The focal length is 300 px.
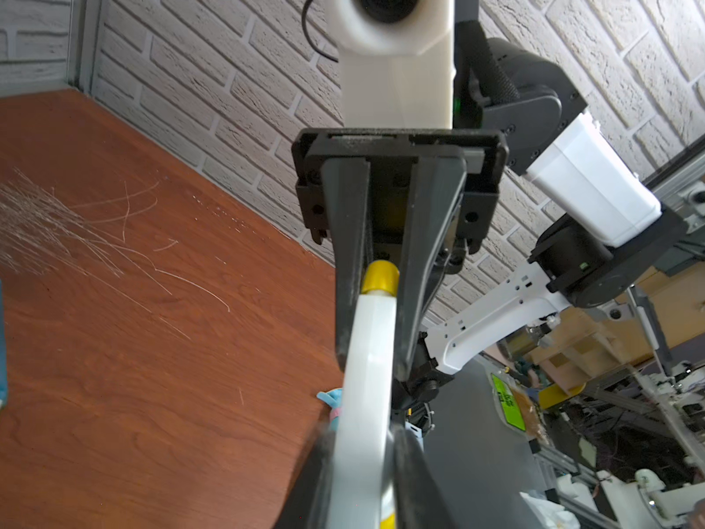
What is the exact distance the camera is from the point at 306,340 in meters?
0.53

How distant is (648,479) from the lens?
697 millimetres

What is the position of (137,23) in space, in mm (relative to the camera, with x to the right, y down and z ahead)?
(-378, -399, 558)

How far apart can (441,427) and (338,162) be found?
1.948 ft

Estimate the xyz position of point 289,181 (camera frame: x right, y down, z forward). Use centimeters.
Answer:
(-13.9, -17.1, 67.5)

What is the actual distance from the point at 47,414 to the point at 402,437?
1.253 ft

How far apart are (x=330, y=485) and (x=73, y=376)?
384 millimetres

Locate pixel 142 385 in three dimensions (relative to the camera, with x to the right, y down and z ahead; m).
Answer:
(-0.242, 0.132, 0.352)

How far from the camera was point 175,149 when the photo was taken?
2.197 feet

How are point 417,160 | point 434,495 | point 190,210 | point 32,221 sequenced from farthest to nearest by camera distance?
point 190,210 → point 32,221 → point 417,160 → point 434,495

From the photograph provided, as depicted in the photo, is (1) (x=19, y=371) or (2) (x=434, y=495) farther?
(1) (x=19, y=371)

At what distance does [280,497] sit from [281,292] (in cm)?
30.3

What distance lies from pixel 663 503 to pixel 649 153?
770mm

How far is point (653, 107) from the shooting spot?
1.694 feet

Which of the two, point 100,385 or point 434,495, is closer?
point 434,495

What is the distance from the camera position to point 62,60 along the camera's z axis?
571 millimetres

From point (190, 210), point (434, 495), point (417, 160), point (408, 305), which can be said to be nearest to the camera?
point (434, 495)

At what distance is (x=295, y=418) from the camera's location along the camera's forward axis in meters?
0.43

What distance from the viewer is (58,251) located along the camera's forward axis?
39.2 cm

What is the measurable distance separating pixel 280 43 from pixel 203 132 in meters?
0.23

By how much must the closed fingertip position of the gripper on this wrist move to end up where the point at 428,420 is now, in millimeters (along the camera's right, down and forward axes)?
(139, 223, 453)

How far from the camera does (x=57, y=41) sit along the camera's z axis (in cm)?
54.7

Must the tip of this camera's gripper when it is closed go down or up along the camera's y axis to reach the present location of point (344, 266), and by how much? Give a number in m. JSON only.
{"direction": "up", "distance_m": 0.052}

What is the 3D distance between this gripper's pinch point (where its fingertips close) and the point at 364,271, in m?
0.06

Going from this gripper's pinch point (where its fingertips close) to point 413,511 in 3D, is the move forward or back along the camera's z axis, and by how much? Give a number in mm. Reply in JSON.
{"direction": "back", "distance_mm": 34}

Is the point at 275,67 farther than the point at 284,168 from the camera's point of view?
No

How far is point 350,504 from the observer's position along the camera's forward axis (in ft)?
0.24
